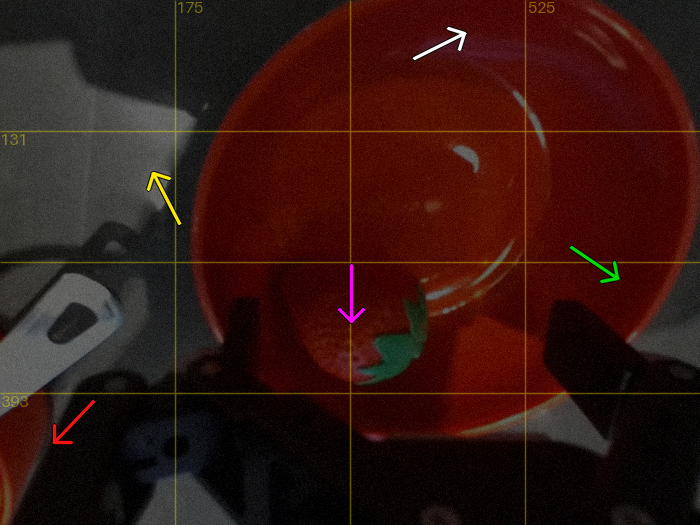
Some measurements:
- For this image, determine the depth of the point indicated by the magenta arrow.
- 16.8 centimetres.
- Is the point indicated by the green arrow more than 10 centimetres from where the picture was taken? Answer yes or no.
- Yes.
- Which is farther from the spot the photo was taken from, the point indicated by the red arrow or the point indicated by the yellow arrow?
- The point indicated by the yellow arrow.
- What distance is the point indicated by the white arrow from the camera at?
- 16.6 centimetres.
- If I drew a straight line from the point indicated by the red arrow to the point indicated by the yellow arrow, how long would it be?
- 11.5 centimetres.
